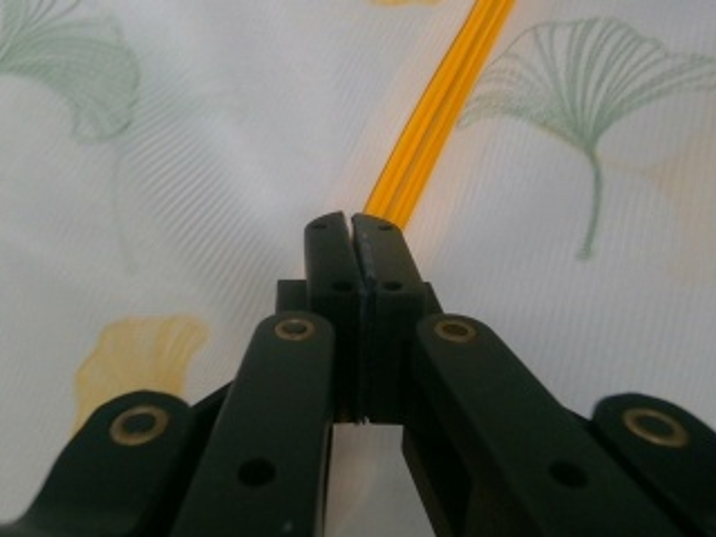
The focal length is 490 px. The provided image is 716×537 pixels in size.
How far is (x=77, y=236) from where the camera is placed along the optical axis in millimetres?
108

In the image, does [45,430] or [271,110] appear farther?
[271,110]

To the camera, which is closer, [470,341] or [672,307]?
[470,341]

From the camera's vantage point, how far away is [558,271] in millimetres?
120

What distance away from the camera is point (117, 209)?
0.365ft

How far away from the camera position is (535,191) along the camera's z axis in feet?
0.408

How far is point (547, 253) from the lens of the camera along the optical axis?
120 millimetres

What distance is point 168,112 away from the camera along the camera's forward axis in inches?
4.68

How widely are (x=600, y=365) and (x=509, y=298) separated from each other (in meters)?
0.025

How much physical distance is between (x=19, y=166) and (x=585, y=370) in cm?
14.2

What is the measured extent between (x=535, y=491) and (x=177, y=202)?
0.097 meters

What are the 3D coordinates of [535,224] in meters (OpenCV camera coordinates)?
(0.043, -0.011, 0.122)

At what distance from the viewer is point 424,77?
0.423 feet

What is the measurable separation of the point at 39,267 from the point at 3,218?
1.6cm

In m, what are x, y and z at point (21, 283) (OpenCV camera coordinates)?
(-0.077, 0.003, 0.104)

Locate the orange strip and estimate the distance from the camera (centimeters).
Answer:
(439, 106), 12.7 centimeters

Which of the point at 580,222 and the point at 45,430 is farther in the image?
the point at 580,222

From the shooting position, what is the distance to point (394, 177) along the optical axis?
0.396ft
